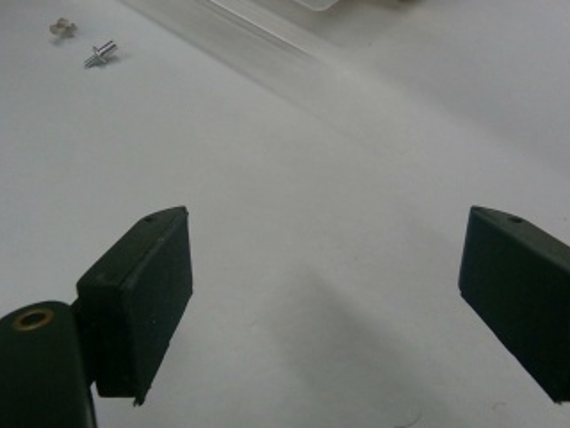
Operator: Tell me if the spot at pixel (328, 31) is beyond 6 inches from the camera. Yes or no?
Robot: Yes
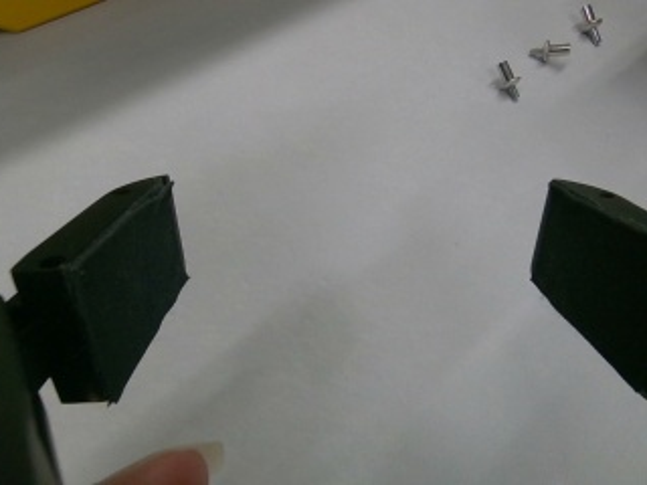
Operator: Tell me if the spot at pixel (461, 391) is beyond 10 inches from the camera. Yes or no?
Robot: No
